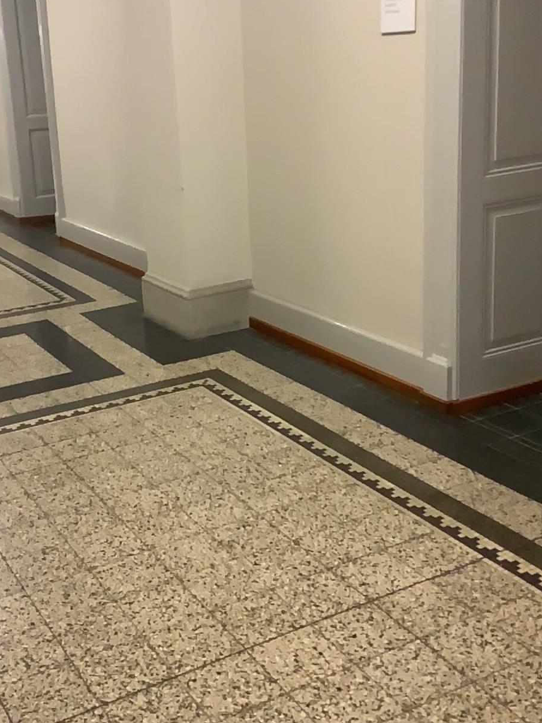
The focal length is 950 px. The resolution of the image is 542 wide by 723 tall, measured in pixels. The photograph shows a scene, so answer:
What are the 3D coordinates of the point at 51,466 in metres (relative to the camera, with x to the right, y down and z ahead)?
(-0.83, 0.40, 3.61)

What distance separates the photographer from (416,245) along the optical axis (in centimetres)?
400

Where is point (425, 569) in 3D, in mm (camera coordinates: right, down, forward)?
(446, 600, 2852)

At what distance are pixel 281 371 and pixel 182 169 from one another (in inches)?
46.2

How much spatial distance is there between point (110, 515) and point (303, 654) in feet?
3.28

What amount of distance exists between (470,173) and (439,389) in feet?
2.95

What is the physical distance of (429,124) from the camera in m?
3.70

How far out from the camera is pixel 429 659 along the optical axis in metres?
2.45

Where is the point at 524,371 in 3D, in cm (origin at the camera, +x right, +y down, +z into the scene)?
(108, 4, 416)

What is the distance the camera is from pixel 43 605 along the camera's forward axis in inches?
107

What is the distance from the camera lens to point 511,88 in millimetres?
3747

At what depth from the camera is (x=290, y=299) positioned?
16.2 feet

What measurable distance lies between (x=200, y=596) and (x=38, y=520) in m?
0.75

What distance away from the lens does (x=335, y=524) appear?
123 inches

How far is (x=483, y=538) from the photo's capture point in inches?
118

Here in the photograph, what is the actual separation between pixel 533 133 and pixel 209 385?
1767 mm

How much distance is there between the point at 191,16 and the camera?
15.4ft
